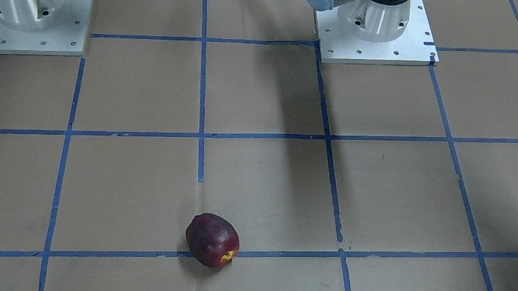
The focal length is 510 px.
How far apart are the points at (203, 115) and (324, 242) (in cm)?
33.8
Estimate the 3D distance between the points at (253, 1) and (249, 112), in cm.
30.8
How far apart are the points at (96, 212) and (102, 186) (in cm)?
4.9
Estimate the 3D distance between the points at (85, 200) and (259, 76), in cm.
42.2
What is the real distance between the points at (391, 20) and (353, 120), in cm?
24.0
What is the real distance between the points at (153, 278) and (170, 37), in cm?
53.1
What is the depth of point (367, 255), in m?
0.864
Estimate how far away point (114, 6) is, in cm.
113.4
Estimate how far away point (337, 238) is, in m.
0.877
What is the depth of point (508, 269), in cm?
86.5
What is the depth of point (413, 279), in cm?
84.9
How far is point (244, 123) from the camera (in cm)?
98.9
